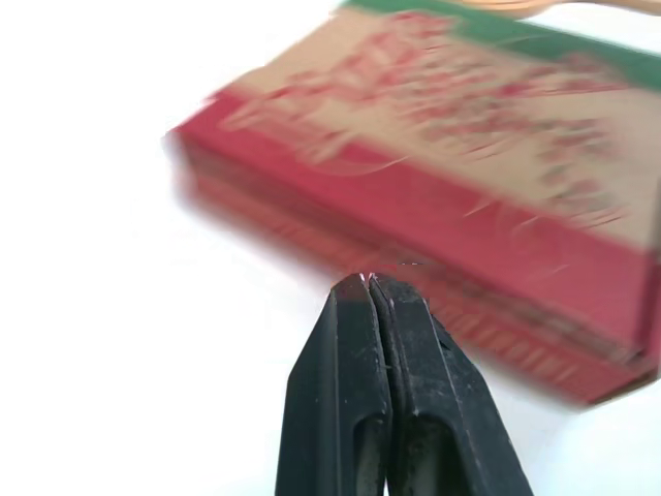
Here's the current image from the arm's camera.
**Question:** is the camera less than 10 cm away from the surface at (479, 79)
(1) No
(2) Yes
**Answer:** 1

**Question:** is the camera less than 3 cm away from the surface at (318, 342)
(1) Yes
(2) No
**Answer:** 2

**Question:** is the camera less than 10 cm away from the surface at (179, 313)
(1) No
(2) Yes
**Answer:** 1

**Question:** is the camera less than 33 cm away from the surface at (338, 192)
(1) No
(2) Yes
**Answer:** 2

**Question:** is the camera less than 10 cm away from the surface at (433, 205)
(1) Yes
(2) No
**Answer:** 2

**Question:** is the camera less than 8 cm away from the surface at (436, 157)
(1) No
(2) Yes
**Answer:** 1

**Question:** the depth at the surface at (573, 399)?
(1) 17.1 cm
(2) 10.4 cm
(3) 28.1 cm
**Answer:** 1

